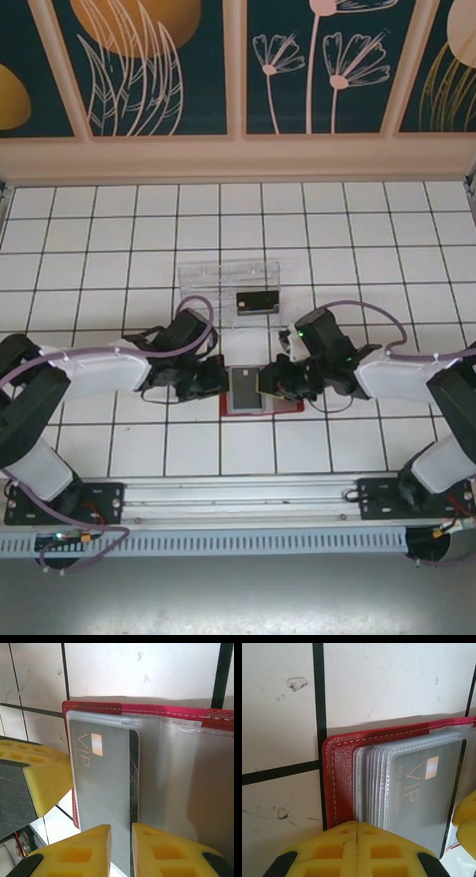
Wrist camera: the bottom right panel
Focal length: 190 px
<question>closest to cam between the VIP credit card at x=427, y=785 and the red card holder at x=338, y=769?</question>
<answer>That would be the red card holder.</answer>
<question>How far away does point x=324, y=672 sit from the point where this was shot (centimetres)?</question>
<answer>I'd estimate 6.7 centimetres.</answer>
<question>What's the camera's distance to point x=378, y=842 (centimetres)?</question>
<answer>It's roughly 7.2 centimetres from the lens.</answer>
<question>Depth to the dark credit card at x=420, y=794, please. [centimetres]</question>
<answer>Estimated at 10.0 centimetres.</answer>
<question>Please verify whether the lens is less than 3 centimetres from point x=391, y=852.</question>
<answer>no</answer>
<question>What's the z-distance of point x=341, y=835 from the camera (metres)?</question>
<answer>Point x=341, y=835 sits about 0.076 metres away.</answer>
